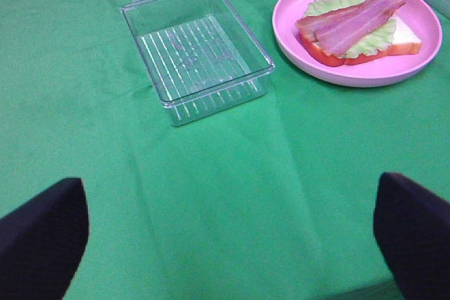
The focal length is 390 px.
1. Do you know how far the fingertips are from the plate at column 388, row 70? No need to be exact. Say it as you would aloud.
forty-one centimetres
